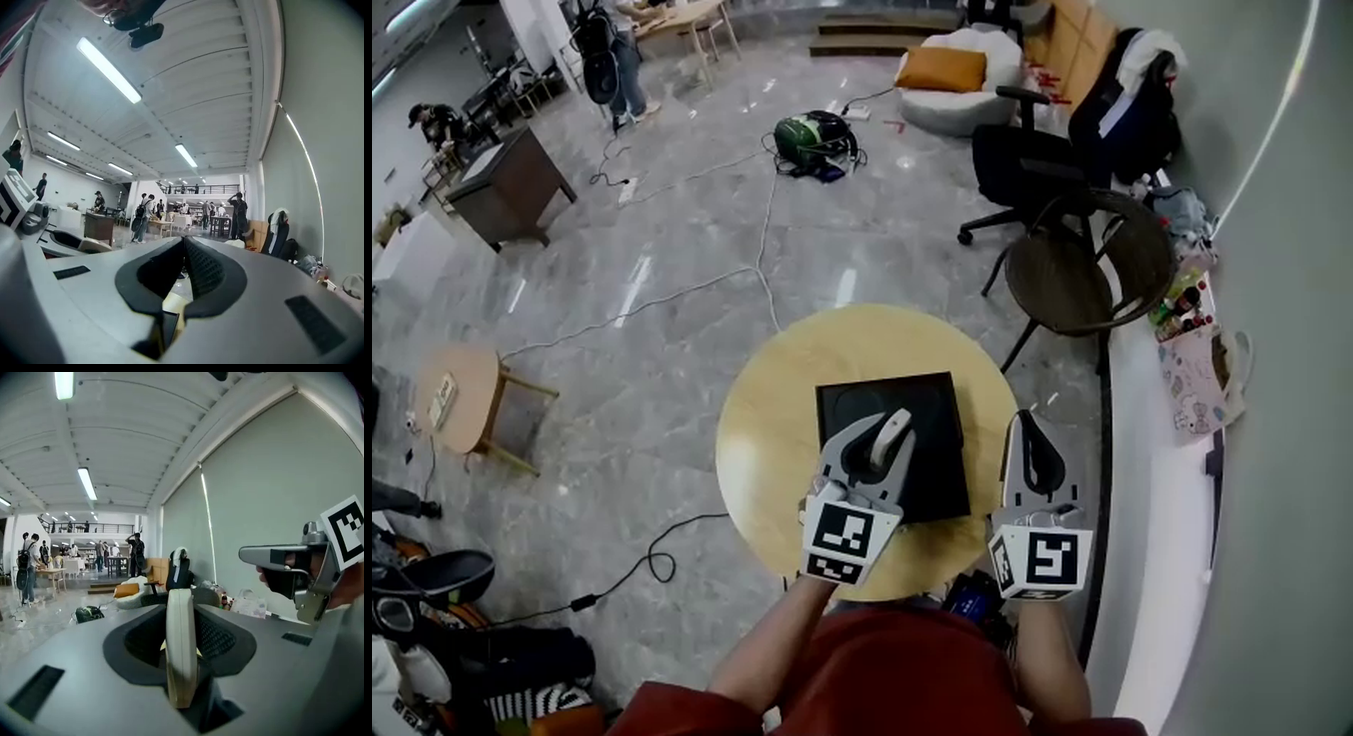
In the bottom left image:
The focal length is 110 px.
Looking at the surface at [173, 480] and the surface at [135, 571], the camera sits closer to the surface at [173, 480].
The z-distance from the camera to the surface at [102, 476] is 2.1 meters.
In this image, the depth of the surface at [223, 531] is roughly 1.5 meters.
The surface at [117, 503] has a depth from the camera of 3.7 meters.
By my estimate, the surface at [183, 564] is 1.7 meters from the camera.
The camera depth at the surface at [148, 465] is 2.1 meters.
The real-world distance between the surface at [135, 571] and the surface at [102, 476] is approximately 3.5 meters.
